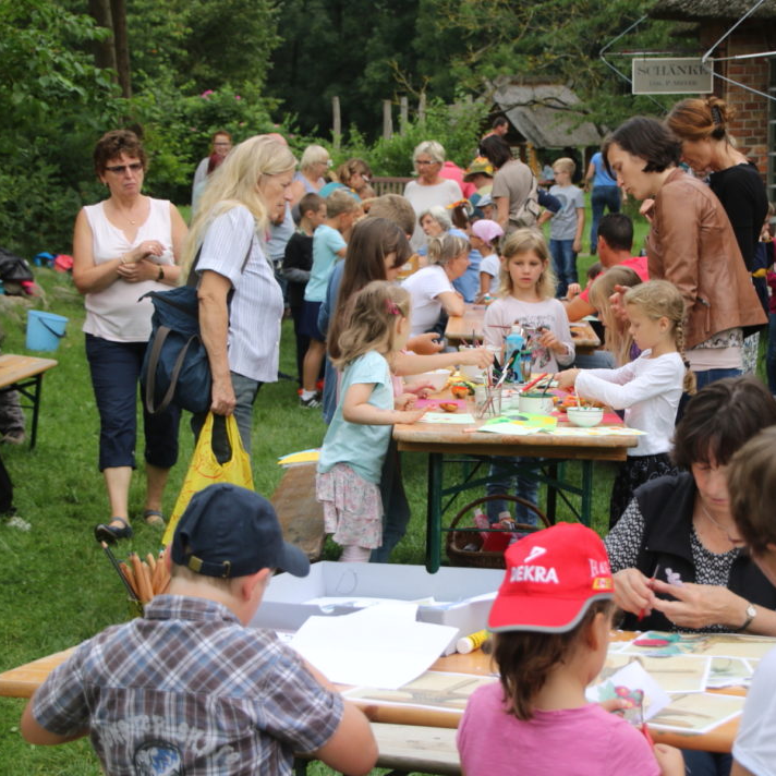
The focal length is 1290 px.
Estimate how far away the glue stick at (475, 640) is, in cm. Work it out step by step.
Edge pixels: (455, 649), (490, 635)
True size ≈ 8.8 cm
Size in pixels = √((490 − 455)² + (649 − 635)²) = 38 px
Distance from the camera = focal length × true size ÷ size in pixels = 1290 × 8.8 ÷ 38 = 298.7 cm
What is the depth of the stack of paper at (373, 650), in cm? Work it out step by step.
Edge pixels: (288, 639), (455, 639)
True size ≈ 37.8 cm
Size in pixels = 455 − 288 = 167 px
Distance from the camera = focal length × true size ÷ size in pixels = 1290 × 37.8 ÷ 167 = 292.0 cm
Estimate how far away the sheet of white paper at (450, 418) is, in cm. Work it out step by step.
Edge pixels: (422, 417), (475, 419)
True size ≈ 21.5 cm
Size in pixels = √((475 − 422)² + (419 − 417)²) = 53 px
Distance from the camera = focal length × true size ÷ size in pixels = 1290 × 21.5 ÷ 53 = 523.3 cm
